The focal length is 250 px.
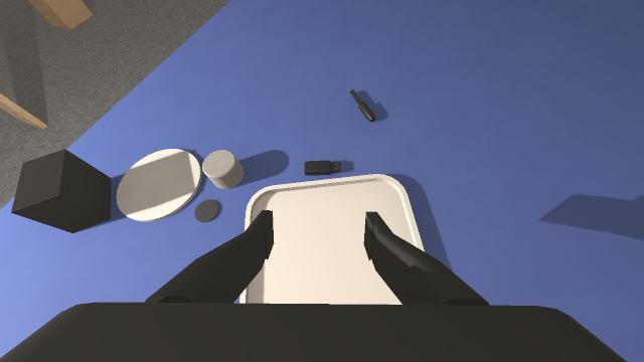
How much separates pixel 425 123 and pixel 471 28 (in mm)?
231

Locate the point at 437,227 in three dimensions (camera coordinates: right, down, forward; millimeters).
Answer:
(113, 46, 241)

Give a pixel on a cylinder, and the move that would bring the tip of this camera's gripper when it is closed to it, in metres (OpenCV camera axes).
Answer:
(222, 169), offset (-0.102, -0.039, 0.116)

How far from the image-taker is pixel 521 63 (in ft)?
1.154

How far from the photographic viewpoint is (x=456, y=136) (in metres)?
0.294

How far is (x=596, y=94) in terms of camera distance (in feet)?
1.032

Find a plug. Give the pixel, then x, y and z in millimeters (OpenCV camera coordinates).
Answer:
[322,167], at (1, -15, 272)

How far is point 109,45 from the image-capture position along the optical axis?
1.977 metres

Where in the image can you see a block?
(62,192)

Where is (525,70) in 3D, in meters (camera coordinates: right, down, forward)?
(0.285, -0.154, 0.344)

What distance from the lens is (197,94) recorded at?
36.1 centimetres

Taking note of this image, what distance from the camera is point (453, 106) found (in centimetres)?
31.9

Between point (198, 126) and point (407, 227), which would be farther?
point (198, 126)

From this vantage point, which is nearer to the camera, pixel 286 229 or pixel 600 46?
pixel 286 229

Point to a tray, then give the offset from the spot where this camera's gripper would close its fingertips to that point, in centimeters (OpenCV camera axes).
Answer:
[327, 240], offset (0.7, 3.1, 9.7)

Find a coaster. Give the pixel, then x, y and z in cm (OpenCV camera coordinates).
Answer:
(159, 185), at (-18.5, 0.5, 28.0)

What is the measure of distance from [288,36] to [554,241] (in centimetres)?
45.2

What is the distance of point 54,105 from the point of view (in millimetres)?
1649

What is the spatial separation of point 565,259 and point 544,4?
0.458 m

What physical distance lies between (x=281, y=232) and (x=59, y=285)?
215mm

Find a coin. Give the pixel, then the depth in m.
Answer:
(206, 210), 0.263 m

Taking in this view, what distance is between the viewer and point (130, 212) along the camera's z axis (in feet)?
0.868
